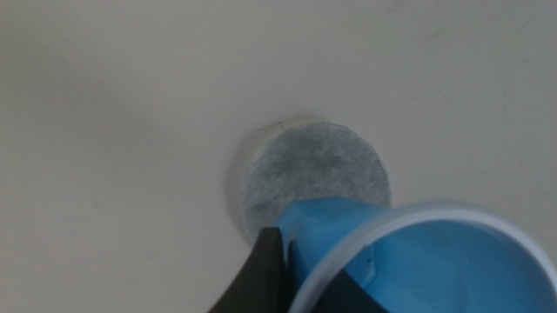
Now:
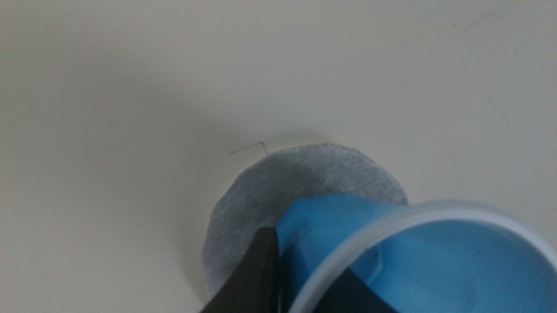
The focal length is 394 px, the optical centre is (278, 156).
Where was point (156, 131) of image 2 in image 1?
[209, 118]
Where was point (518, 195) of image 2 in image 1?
[464, 162]
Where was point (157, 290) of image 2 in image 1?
[212, 225]
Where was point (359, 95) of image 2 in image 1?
[348, 92]
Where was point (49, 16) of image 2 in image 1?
[137, 41]
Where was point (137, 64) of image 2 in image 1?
[196, 73]
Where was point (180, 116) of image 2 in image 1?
[225, 108]
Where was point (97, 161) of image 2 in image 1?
[171, 138]
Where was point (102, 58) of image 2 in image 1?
[172, 70]
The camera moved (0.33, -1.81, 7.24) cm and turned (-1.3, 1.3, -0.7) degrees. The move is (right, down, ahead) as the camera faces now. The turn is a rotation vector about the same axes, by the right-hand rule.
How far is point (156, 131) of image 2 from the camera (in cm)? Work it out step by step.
Same point in image 1: (209, 118)
Lens distortion: small
Corrected for the turn = (209, 118) rotated by (1.3, -1.3, 0.7) degrees = (200, 108)
Parallax in x = 200 - 156 = 44 px
Pixels from centre = 200 - 278 = -78 px
Depth = (focal length × move right - pixels from centre × move ahead) / parallax = (394 × 0.33 - (-78) × 7.24) / 44 = (130.02 - (-564.72)) / 44 = 694.74 / 44 = 15.8 cm
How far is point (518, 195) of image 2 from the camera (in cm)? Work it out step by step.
Same point in image 1: (464, 162)
Lens distortion: small
Corrected for the turn = (464, 162) rotated by (1.3, -1.3, 0.7) degrees = (453, 155)
Parallax in x = 453 - 518 = -65 px
Pixels from centre = 453 - 278 = 175 px
Depth = (focal length × move right - pixels from centre × move ahead) / parallax = (394 × 0.33 - 175 × 7.24) / (-65) = (130.02 - 1267) / (-65) = -1136.98 / (-65) = 17.5 cm
